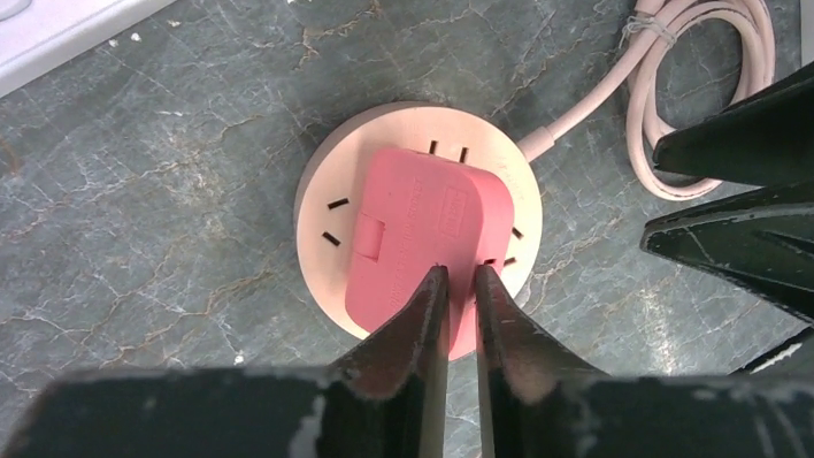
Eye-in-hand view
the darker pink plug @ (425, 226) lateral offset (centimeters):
1 left
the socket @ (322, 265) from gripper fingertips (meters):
0.06
